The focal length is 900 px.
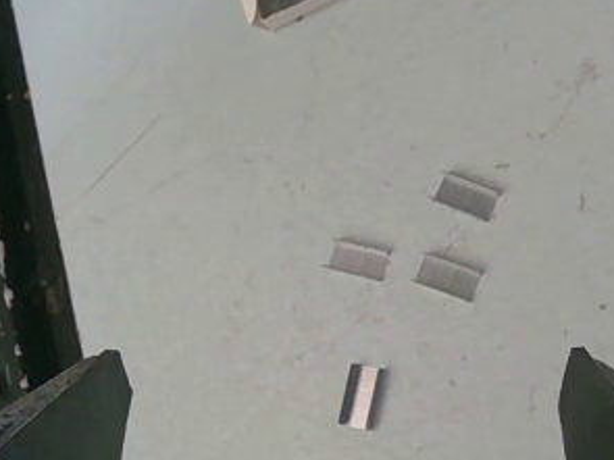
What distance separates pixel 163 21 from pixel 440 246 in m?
0.204

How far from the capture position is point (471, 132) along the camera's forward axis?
1.265ft

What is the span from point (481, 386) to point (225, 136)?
0.582 feet

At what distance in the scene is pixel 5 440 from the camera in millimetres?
104

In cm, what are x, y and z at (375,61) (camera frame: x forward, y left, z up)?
(41.7, -3.2, 7.7)

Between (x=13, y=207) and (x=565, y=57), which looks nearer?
(x=565, y=57)

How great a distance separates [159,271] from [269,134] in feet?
0.276

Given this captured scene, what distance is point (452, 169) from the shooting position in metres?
0.384

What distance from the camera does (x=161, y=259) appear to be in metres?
0.436

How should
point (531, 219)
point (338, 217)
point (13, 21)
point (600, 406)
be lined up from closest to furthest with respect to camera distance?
point (600, 406)
point (531, 219)
point (338, 217)
point (13, 21)

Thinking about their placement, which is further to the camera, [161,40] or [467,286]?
[161,40]

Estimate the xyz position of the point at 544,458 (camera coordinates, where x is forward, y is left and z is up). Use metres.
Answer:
(0.331, -0.090, -0.087)

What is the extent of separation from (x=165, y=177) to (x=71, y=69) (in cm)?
9.9

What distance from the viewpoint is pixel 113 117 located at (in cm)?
47.7

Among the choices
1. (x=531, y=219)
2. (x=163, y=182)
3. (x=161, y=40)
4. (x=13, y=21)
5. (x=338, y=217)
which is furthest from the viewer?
(x=13, y=21)

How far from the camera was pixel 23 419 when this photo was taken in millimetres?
112

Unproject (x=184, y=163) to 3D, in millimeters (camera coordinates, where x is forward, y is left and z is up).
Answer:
(447, 60, 32)

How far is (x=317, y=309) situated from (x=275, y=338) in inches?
0.90

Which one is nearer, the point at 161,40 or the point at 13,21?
the point at 161,40

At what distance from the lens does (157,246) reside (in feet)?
1.442

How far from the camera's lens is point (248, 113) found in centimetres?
43.9

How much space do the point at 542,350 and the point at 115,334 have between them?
205 millimetres

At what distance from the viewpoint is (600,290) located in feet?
1.120
